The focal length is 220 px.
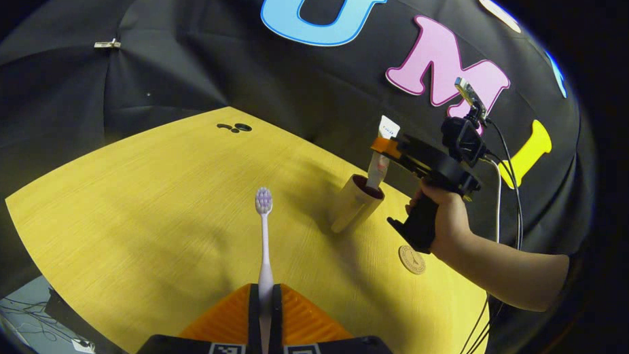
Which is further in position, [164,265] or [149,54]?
[149,54]

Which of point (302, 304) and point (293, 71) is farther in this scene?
point (293, 71)

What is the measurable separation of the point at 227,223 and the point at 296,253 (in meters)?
0.118

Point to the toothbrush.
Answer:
[263,241]

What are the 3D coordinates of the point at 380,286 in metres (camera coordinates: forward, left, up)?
(0.333, -0.128, -0.214)

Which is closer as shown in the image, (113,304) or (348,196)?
(113,304)

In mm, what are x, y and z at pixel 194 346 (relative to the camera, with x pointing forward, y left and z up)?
(48, 40, -73)

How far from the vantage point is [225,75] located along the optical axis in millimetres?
592

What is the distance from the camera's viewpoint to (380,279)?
349mm

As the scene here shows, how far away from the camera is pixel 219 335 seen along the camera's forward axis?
6.5 centimetres

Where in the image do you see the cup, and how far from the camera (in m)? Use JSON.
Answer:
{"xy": [354, 202], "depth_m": 0.368}

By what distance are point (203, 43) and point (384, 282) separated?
0.849 m

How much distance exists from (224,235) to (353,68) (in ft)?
1.821

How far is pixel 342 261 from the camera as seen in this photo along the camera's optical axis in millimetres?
344

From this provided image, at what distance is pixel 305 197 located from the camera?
46.0cm

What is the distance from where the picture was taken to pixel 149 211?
0.238 meters

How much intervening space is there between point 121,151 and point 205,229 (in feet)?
0.862

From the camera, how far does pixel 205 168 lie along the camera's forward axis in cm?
38.1

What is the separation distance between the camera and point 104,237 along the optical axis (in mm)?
164
